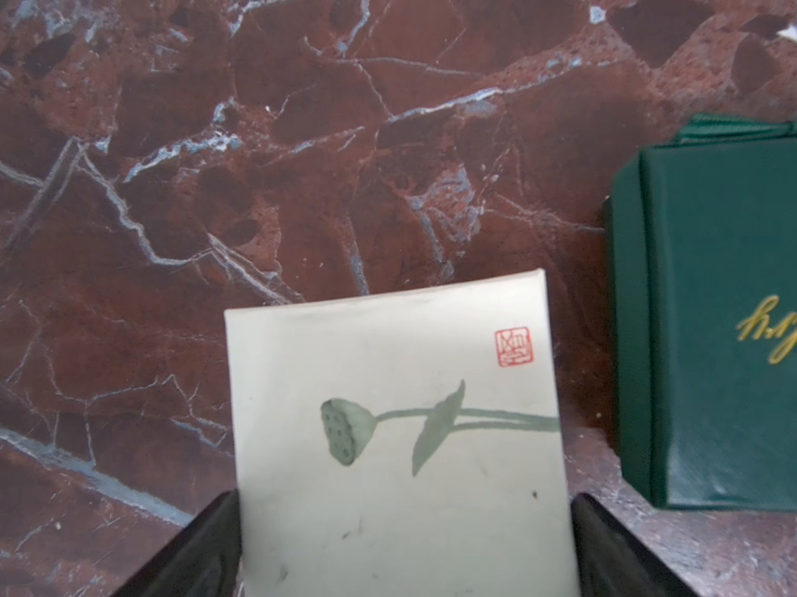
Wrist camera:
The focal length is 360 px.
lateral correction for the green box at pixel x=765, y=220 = right
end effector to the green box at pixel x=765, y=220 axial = 22 mm
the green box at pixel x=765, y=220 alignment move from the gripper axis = right: 85 mm, then up: 69 mm
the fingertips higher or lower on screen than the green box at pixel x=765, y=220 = lower
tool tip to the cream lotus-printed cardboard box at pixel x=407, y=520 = 7 mm
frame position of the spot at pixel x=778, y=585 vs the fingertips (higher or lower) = lower
